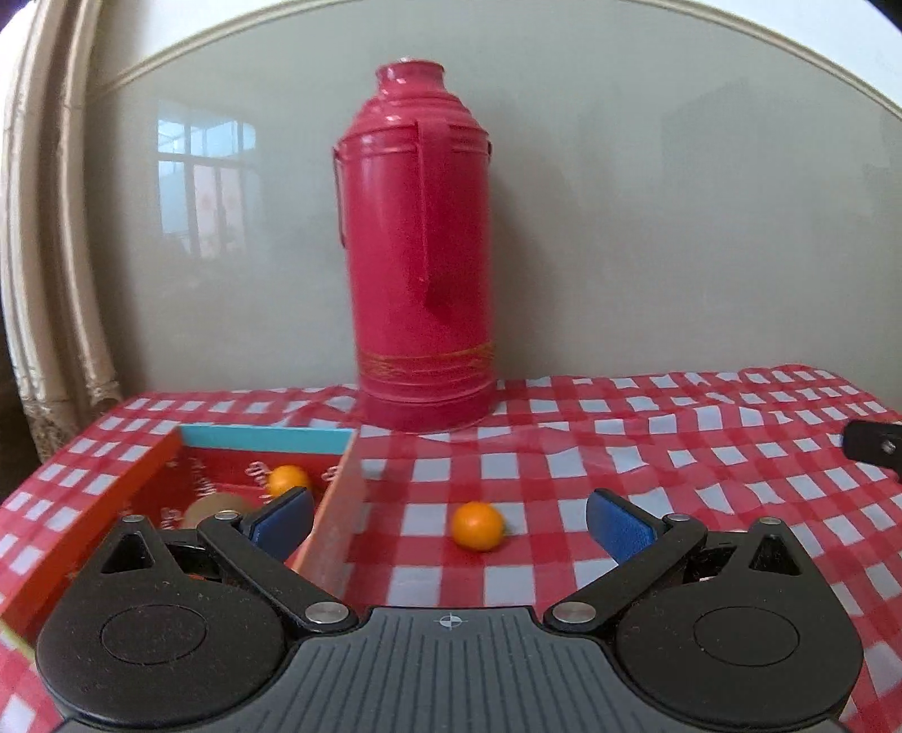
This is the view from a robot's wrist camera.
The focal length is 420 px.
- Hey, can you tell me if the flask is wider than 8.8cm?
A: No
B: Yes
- B
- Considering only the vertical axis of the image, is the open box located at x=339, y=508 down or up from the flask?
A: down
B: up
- A
